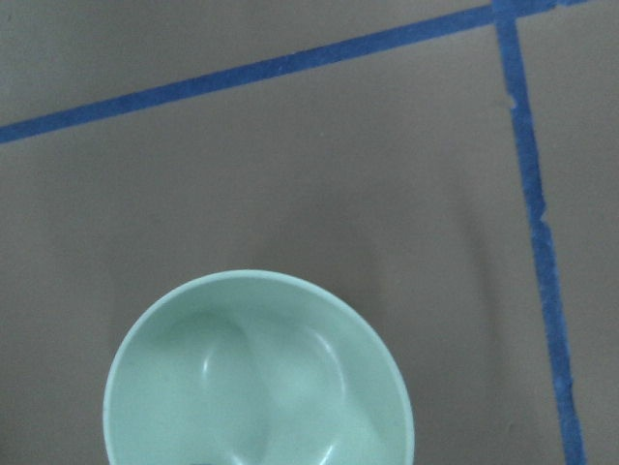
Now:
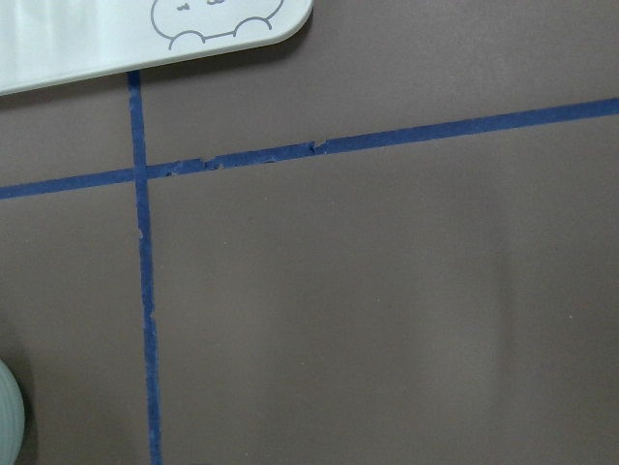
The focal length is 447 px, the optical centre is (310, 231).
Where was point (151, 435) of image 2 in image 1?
[557, 384]
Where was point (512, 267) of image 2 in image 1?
out of view
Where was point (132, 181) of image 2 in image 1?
[492, 24]
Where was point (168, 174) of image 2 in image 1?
[550, 8]
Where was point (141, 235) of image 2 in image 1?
[513, 105]
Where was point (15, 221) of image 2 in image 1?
[299, 106]
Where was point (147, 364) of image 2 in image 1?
[542, 288]
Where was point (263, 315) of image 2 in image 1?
out of view
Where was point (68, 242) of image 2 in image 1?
[391, 128]
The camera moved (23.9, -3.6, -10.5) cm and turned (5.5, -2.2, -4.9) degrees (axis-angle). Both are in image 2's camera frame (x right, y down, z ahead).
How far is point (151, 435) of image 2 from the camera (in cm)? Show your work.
Same point in image 1: (557, 384)
Lens distortion: small
Without the rotation = (557, 384) rotated by (-5.5, 2.2, 4.9) degrees = (574, 461)
Parallax in x = 574 − 151 = 423 px
Pixels from centre = 574 − 310 = 264 px
Depth = (focal length × move right − pixels from centre × move ahead) / parallax = (447 × 23.9 − 264 × (-10.5)) / 423 = (10683.3 − (-2772)) / 423 = 13455.3 / 423 = 31.8 cm
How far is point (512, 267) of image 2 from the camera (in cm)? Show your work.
Same point in image 1: out of view, so can't triangulate
Depth ≈ 28.1 cm
